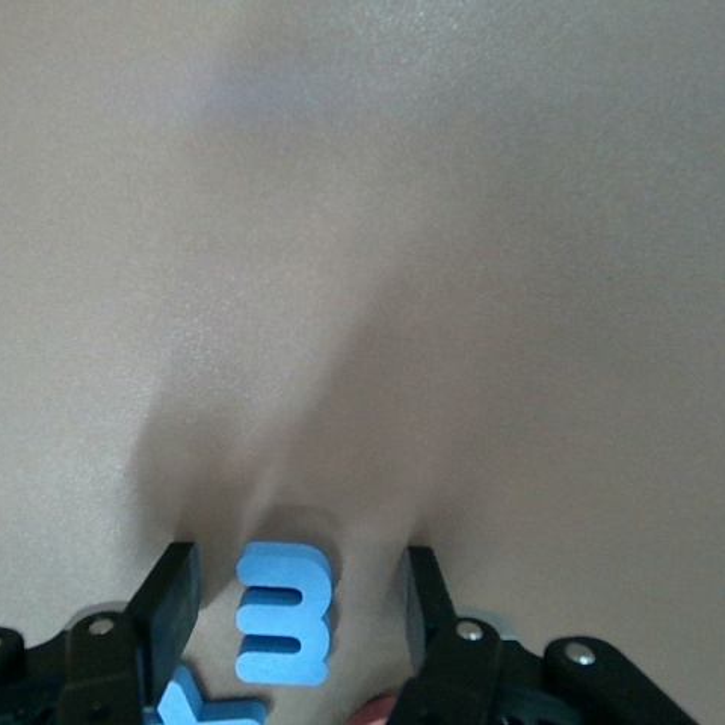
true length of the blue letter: 38 millimetres
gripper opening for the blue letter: 23 millimetres
